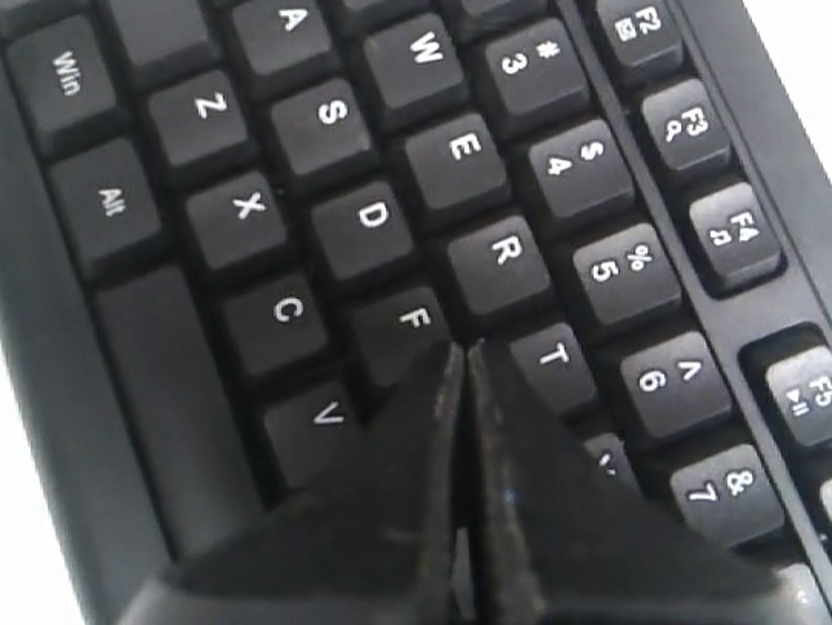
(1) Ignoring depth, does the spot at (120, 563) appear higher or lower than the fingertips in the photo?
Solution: Lower
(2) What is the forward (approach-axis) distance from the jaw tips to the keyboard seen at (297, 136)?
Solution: ~27 millimetres
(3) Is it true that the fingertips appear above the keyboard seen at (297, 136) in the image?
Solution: No
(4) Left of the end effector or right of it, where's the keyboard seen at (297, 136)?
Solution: Left
